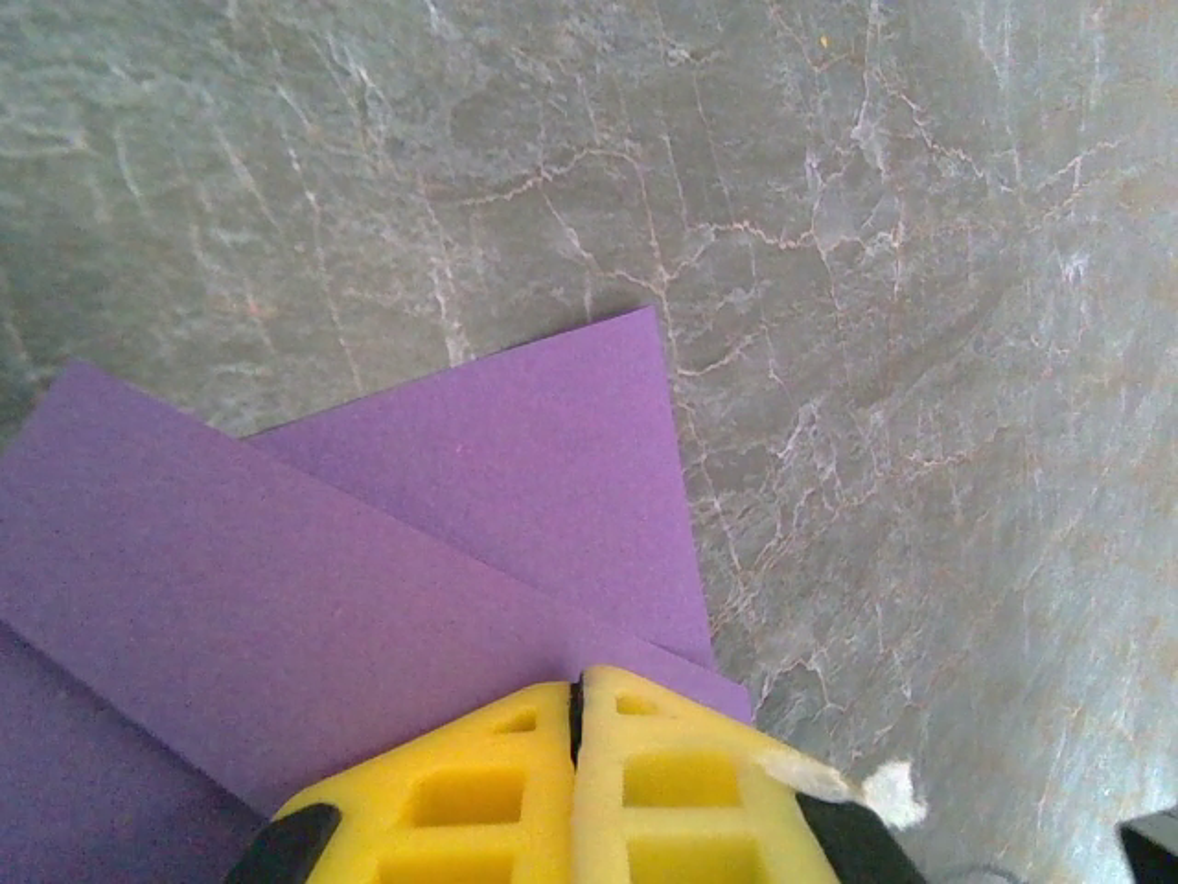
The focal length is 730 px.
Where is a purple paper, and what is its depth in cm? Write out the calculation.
Position in the image: (271, 625)
Edges: (264, 813), (406, 525)
Apparent size = sqrt((406 - 264)^2 + (813 - 525)^2) = 321 px
True size: about 3.0 cm
Distance from the camera = focal length * true size / apparent size = 730 * 3.0 / 321 = 6.8 cm
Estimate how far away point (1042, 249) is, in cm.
20.7
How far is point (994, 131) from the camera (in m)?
0.18
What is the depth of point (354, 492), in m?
0.07
